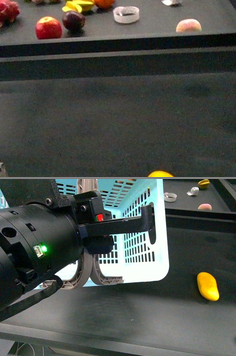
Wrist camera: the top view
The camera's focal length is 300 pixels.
Give me the range from the camera to point (78,6). Use inches. A rough figure will do. Number only.
47
Where along the depth axis is point (226,119), counting from the camera? Use inches. A rough figure will do. Number only.
27
What distance separates point (235,124) from the camera? Use inches. A rough figure will do. Number only.
27
Which has more distance from the camera: point (9,131) or point (43,39)?
point (43,39)
